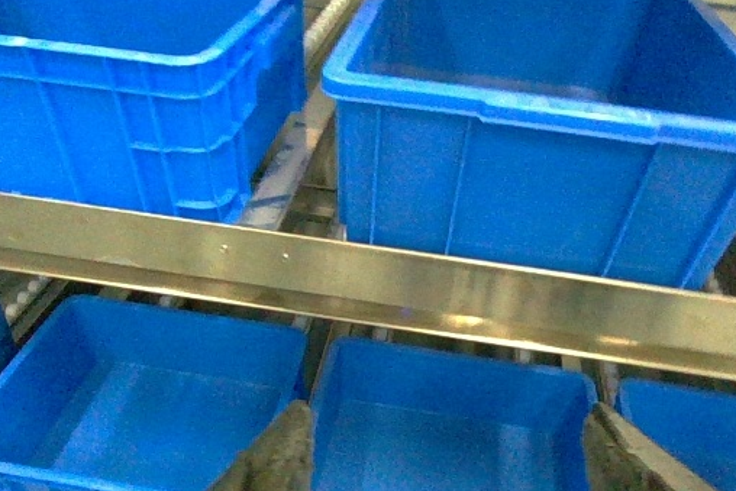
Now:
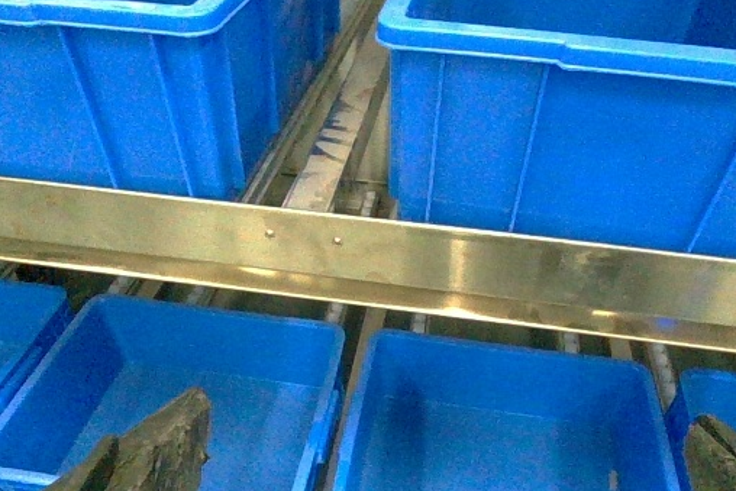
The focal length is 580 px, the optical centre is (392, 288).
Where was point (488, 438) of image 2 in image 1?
[440, 439]
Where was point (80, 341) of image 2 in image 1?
[52, 340]
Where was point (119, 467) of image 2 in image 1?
on the gripper
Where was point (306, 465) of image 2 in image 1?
hidden
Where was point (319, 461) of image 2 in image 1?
hidden
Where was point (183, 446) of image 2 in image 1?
on the gripper
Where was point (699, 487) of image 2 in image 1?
on the gripper
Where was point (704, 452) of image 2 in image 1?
on the gripper
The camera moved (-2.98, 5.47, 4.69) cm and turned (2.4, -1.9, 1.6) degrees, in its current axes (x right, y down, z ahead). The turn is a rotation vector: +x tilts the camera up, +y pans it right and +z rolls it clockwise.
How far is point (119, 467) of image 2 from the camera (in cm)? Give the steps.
In image 1: it moves with the camera, so can't triangulate
Depth by eye ~ 7.9 cm
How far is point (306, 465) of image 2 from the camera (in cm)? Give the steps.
In image 1: hidden, so can't triangulate
Depth by eye ~ 73.7 cm
